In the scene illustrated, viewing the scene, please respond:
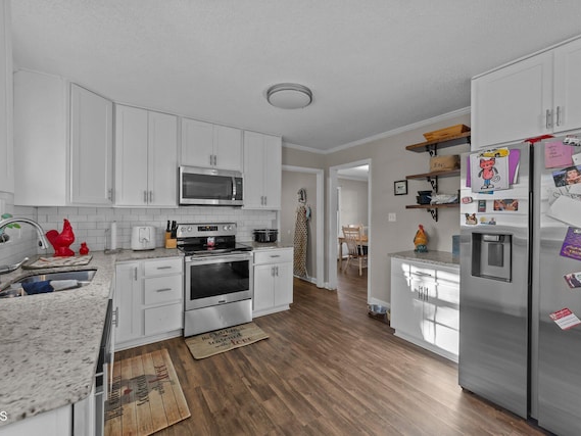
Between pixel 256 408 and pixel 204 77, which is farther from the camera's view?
pixel 204 77

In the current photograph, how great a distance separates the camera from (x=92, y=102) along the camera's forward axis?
2556mm

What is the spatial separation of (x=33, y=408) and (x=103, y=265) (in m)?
1.78

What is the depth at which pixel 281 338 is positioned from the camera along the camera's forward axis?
9.32ft

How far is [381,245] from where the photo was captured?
12.1 ft

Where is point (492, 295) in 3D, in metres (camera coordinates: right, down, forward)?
(1.37, 0.53, 1.79)

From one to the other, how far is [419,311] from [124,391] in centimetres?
254

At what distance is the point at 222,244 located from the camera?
11.7 ft

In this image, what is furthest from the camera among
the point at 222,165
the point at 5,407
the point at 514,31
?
the point at 222,165

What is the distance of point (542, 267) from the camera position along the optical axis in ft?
5.16

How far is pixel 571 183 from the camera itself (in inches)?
57.7

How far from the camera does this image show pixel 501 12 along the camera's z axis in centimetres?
147

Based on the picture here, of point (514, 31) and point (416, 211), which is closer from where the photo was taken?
point (514, 31)

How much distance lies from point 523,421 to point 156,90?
12.3 feet

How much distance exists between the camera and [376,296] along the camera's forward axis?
12.2 feet

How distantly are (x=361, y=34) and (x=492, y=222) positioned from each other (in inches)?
58.7

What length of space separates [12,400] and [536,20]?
2.71 metres

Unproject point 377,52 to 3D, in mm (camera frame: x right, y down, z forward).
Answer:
(600, -1136, 1848)

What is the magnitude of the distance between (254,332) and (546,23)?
3.36 m

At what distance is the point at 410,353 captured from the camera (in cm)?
250

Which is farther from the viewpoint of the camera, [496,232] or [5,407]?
[496,232]

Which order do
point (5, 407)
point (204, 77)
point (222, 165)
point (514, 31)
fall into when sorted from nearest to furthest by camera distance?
point (5, 407), point (514, 31), point (204, 77), point (222, 165)

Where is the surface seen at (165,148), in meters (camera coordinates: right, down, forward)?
(-1.37, -0.77, 3.07)
